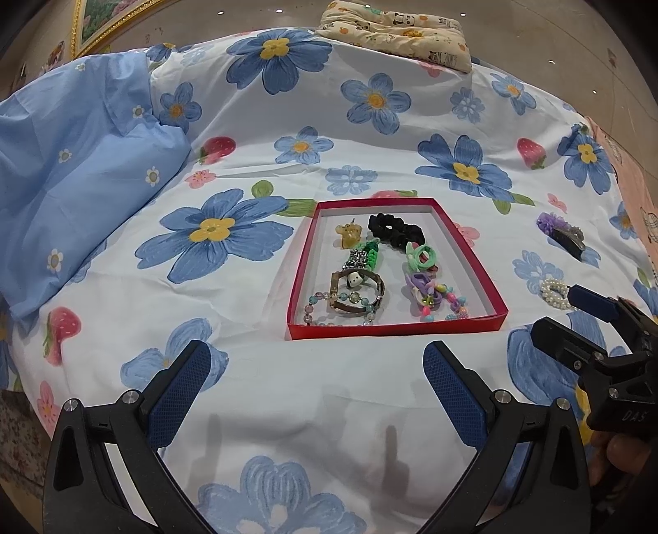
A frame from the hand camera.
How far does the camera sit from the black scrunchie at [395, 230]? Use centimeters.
About 35.3 cm
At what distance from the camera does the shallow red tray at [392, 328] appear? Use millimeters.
About 205 mm
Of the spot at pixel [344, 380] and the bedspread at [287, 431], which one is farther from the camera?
The spot at pixel [344, 380]
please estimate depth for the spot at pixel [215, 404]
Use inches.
About 5.6 in
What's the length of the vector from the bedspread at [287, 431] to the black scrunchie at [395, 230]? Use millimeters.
About 302 mm
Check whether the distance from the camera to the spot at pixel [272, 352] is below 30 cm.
Yes
